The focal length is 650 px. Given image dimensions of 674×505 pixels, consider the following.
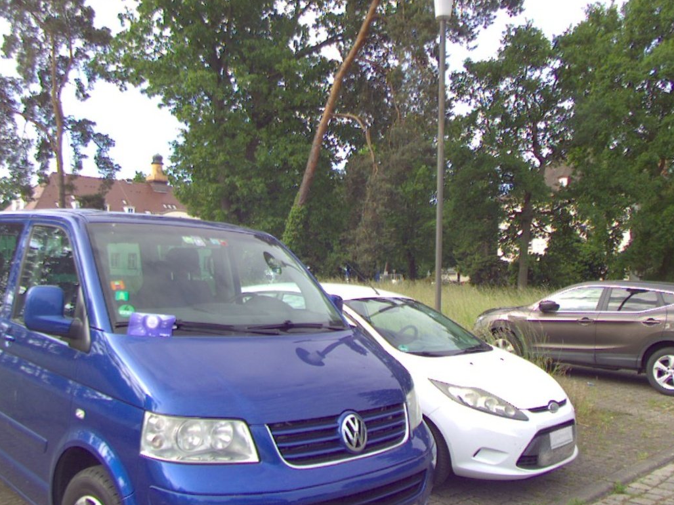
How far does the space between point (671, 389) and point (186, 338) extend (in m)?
8.69

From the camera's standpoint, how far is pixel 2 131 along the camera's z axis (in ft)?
148

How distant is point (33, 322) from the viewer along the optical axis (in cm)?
303

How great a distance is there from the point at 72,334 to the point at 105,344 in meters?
0.29

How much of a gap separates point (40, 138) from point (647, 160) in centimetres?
4337

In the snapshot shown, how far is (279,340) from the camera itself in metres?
3.28

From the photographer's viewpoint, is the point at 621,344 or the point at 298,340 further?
the point at 621,344

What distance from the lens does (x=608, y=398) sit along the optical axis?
9091mm

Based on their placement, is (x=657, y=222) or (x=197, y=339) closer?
(x=197, y=339)

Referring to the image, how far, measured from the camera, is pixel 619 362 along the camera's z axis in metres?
10.5

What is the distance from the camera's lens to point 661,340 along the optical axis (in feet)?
31.9

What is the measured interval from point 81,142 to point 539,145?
3187 cm

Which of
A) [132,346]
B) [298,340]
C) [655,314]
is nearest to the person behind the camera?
[132,346]

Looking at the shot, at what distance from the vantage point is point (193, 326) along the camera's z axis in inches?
123

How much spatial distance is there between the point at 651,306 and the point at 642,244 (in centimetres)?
4097

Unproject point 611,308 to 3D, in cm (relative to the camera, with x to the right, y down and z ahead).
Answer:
(425, 85, 1042)

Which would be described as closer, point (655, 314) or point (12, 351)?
point (12, 351)

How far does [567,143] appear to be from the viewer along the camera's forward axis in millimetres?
42996

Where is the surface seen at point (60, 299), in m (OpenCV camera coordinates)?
(-1.35, 0.22, 3.09)

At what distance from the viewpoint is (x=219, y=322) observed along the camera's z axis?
339 cm

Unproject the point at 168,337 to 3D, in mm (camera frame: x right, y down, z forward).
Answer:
(-792, 385, 2994)

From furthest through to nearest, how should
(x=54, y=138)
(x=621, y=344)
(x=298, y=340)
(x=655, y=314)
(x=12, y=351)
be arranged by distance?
(x=54, y=138) > (x=621, y=344) > (x=655, y=314) > (x=12, y=351) > (x=298, y=340)

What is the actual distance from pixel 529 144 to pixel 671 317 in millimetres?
36561
